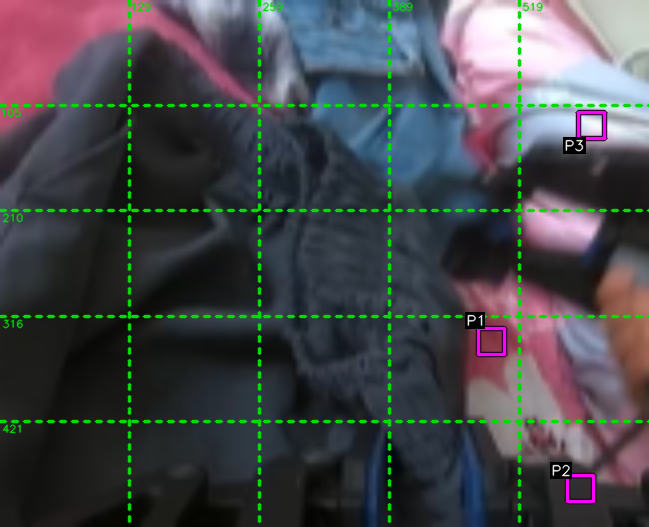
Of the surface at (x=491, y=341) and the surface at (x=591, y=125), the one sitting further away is the surface at (x=591, y=125).
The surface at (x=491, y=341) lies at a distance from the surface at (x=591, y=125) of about 29.6 cm.
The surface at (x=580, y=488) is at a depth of 8.5 cm.
